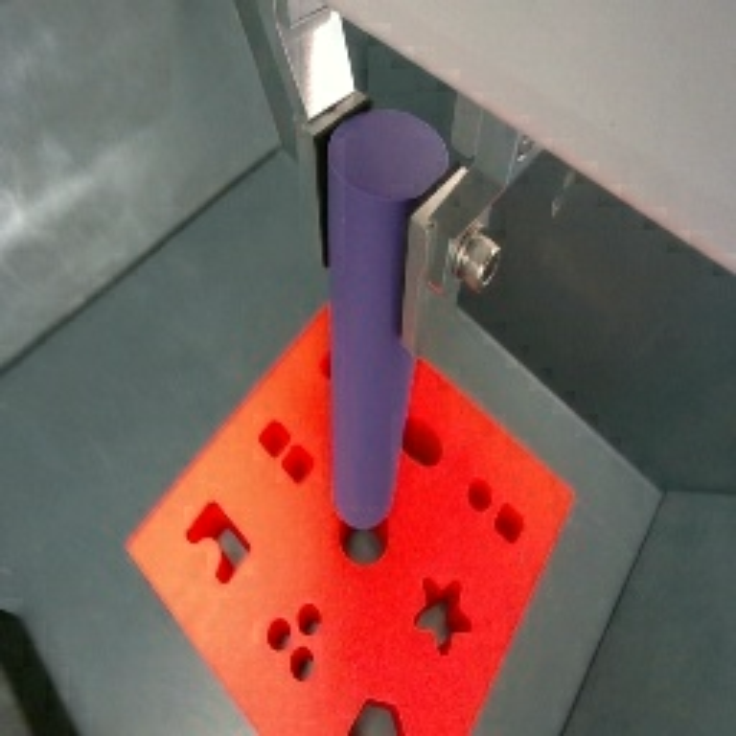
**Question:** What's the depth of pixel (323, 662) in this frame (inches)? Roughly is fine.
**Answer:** It's about 11 in away.

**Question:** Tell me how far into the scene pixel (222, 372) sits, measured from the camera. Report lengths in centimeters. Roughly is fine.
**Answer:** Pixel (222, 372) sits about 42 cm away.

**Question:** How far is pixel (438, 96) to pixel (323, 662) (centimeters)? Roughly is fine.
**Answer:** Looks like 35 cm.

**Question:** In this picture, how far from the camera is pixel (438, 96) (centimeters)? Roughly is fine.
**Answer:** Estimated at 39 cm.

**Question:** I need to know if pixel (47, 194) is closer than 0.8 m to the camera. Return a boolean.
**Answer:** True

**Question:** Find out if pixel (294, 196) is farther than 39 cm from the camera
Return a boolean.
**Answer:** True

